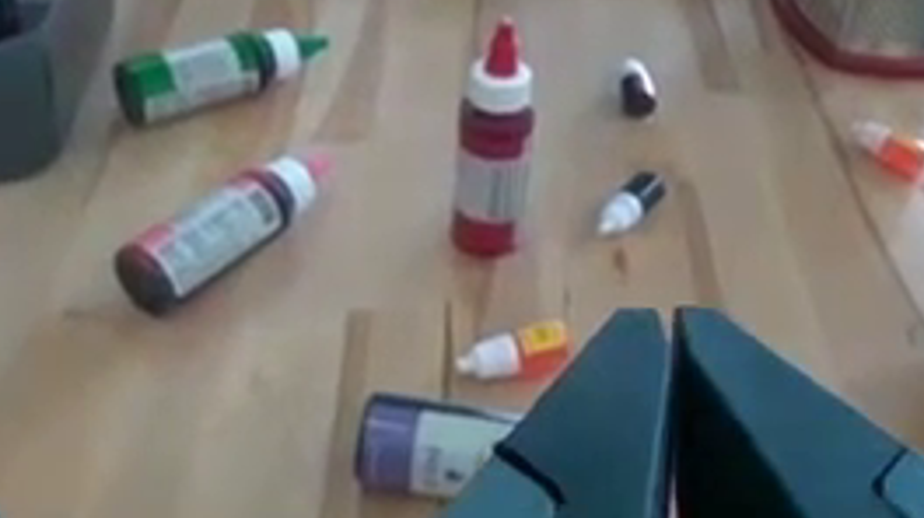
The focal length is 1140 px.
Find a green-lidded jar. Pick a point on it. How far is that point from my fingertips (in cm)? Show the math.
Where the fingertips would meet: pixel (690, 364), depth ≈ 10.9 cm
Green-lidded jar: pixel (218, 71), depth ≈ 61.4 cm
Forward = object depth - fingertip depth = 61.4 - 10.9 = 50.5 cm
Right of the fingertips ≈ -20.6 cm
Down from the fingertips ≈ -7.2 cm
Straight-line distance = sqrt(forward^2 + right^2 + down^2) = sqrt(50.5^2 + (-20.6)^2 + (-7.2)^2) = 55.0 cm
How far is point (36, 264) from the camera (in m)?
0.51
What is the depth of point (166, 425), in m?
0.45
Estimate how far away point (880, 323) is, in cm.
55.0
